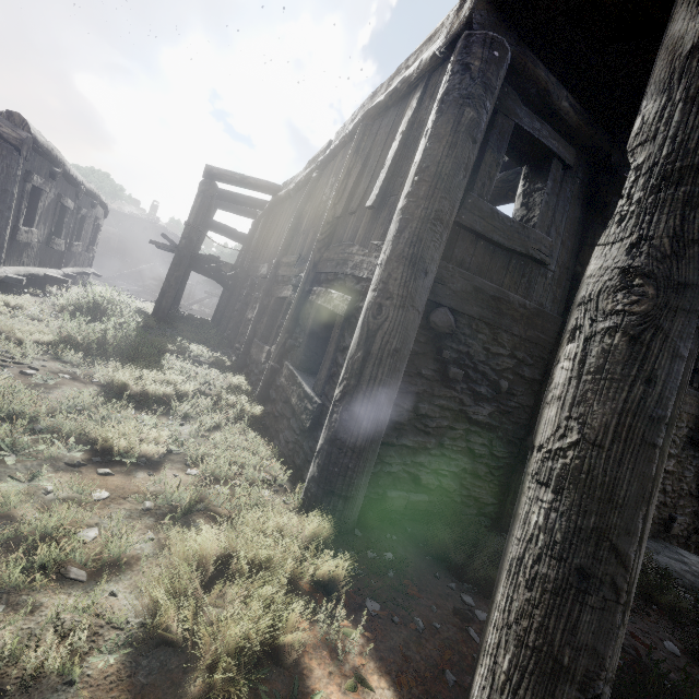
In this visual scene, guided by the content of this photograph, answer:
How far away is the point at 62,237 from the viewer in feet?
33.5

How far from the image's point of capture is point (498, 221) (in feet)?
12.0

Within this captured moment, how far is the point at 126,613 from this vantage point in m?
1.70

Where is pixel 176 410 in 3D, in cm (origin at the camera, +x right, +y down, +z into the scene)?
(-211, 74, 427)

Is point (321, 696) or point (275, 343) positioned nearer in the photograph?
point (321, 696)

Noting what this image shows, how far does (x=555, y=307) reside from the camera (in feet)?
14.0

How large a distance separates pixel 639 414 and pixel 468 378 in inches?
105

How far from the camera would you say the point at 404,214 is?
3.16 meters

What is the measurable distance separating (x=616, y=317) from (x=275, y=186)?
12.1 metres

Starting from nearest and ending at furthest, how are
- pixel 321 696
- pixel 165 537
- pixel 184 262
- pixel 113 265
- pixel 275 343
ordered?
1. pixel 321 696
2. pixel 165 537
3. pixel 275 343
4. pixel 184 262
5. pixel 113 265

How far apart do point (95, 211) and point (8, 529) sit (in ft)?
48.1

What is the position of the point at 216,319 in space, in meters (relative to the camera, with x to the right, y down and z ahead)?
(-5.95, -1.35, 15.66)

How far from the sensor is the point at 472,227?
354 cm

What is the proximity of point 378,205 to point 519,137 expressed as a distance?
1.69 m

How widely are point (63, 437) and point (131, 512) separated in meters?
1.19

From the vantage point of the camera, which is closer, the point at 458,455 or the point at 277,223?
the point at 458,455

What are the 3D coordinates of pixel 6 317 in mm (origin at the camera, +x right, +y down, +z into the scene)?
(-5736, -538, 5836)

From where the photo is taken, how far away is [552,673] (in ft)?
3.94

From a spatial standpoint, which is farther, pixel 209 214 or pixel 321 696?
pixel 209 214

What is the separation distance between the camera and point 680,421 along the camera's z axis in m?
6.15

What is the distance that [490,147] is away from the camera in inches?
140

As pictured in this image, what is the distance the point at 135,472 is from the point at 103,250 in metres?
54.5

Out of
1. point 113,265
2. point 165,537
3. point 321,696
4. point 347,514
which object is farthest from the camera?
point 113,265
